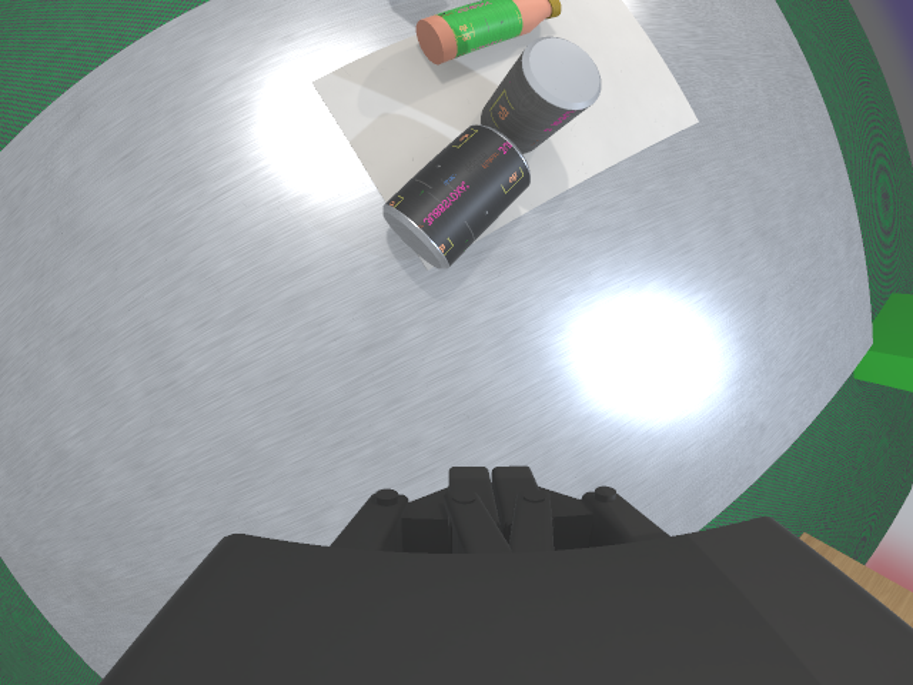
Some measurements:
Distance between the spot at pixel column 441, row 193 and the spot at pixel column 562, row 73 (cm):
13
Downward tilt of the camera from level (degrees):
76
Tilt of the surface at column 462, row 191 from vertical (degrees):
88
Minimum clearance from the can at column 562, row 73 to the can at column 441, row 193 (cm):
2
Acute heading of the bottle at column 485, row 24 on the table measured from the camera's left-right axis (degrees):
32
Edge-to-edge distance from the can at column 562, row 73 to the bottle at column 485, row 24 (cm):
5
